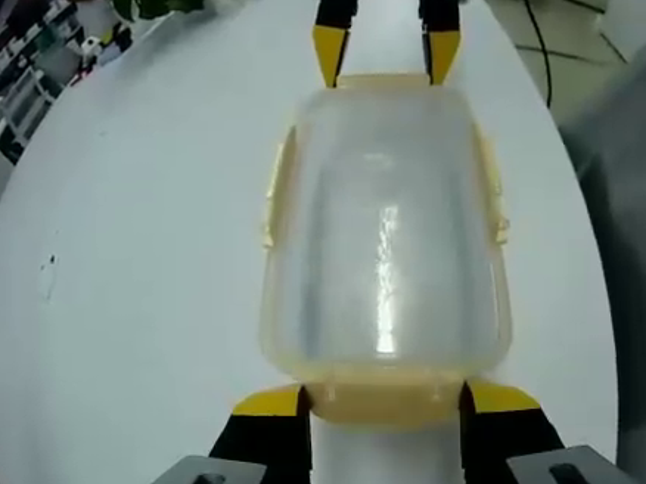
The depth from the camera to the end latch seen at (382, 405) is 11.0 centimetres.
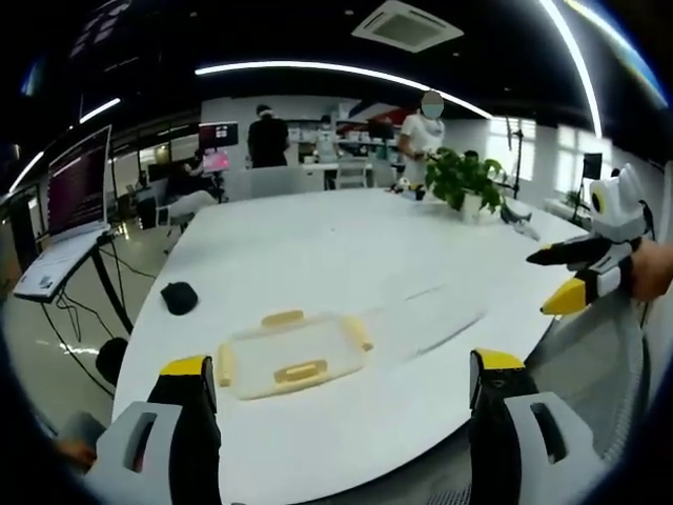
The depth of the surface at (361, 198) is 107.6 centimetres.
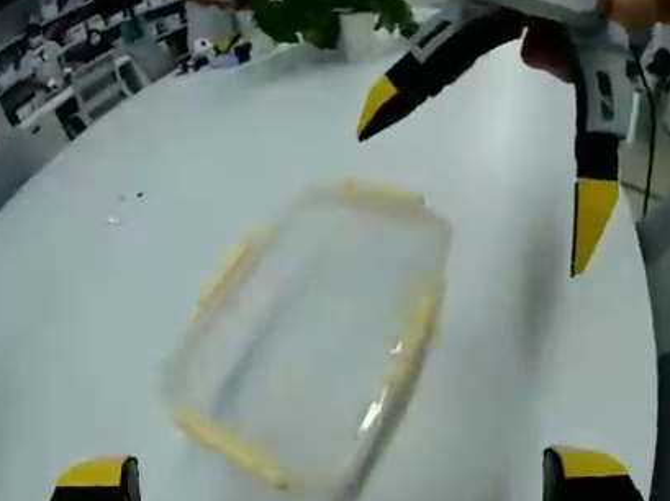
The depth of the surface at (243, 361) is 23.1 centimetres.
